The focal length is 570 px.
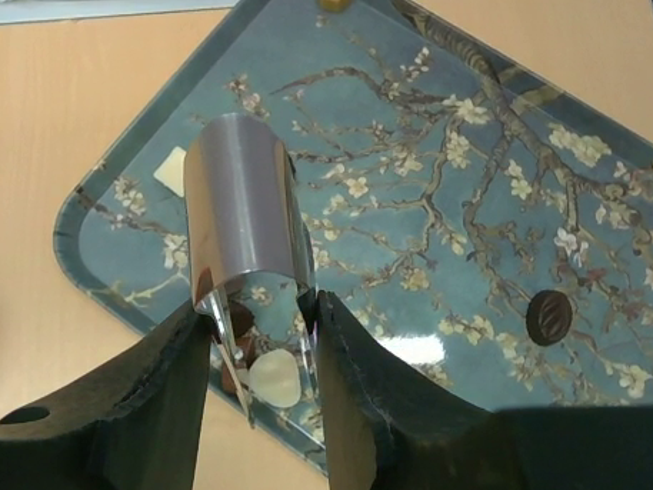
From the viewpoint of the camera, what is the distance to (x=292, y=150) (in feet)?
1.290

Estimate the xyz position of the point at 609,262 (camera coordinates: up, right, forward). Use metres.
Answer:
(-0.011, 0.189, 0.392)

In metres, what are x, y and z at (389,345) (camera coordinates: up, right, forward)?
(-0.063, 0.039, 0.363)

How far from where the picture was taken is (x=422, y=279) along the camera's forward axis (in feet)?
1.235

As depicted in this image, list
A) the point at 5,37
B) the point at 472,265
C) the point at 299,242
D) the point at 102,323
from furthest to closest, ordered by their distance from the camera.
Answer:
the point at 5,37 → the point at 472,265 → the point at 102,323 → the point at 299,242

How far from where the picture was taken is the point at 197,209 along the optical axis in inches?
5.45

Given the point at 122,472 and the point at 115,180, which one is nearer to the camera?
the point at 122,472

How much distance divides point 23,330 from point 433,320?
26.6cm

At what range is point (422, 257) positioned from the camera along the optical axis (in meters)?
0.380

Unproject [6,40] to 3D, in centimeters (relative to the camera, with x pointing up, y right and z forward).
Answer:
(15.6, -24.4, 40.7)

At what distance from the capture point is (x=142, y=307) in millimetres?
358

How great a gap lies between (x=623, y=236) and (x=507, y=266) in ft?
0.282

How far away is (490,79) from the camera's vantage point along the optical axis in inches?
16.63

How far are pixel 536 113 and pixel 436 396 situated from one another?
38.0cm

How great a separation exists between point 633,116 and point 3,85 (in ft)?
1.536

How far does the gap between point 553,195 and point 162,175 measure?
0.268 meters

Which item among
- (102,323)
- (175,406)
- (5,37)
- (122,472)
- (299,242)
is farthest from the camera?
(5,37)

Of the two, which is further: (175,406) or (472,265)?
(472,265)

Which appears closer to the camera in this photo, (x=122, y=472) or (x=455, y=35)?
(x=122, y=472)

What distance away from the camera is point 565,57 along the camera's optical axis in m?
0.439

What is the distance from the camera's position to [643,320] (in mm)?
383

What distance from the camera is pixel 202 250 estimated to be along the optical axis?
0.431ft

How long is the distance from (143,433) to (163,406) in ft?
0.038
